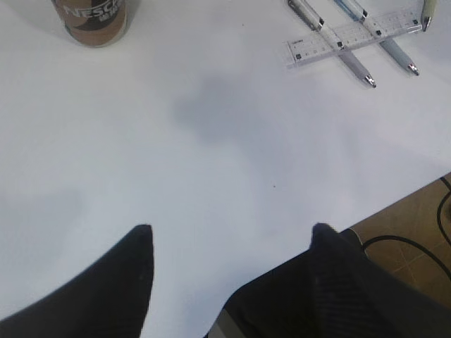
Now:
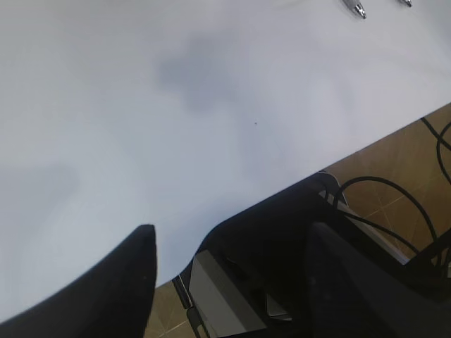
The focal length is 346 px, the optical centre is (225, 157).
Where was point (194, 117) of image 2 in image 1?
[216, 181]
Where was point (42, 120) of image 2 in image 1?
[76, 187]
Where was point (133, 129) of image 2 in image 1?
[159, 194]
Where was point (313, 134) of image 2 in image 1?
[331, 196]
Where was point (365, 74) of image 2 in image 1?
[379, 138]
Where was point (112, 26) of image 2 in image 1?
[143, 100]
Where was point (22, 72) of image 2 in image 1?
[61, 143]
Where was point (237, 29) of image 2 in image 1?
[256, 100]
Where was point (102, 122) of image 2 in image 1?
[131, 187]
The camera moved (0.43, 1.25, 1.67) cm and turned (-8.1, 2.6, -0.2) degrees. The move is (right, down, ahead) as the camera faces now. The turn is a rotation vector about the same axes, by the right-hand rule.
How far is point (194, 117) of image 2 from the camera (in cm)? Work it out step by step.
Match in image 1: (216, 181)
Lens distortion: small
With the camera's turn undone = (216, 181) rotated by (8.1, -2.6, 0.2) degrees = (200, 132)
Disparity in y = 132 - 117 = 15 px
Pixels from centre = 132 - 157 = -25 px
Depth = (focal length · move down - pixels from centre · move ahead) / disparity = (346 · 1.25 - (-25) · 1.67) / 15 = (432.5 - (-41.75)) / 15 = 474.25 / 15 = 31.6 cm
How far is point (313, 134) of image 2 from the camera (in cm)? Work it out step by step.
Match in image 1: (331, 196)
Lens distortion: small
With the camera's turn undone = (331, 196) rotated by (8.1, -2.6, 0.2) degrees = (313, 147)
Disparity in y = 147 - 134 = 13 px
Pixels from centre = 147 - 157 = -10 px
Depth = (focal length · move down - pixels from centre · move ahead) / disparity = (346 · 1.25 - (-10) · 1.67) / 13 = (432.5 - (-16.7)) / 13 = 449.2 / 13 = 34.6 cm
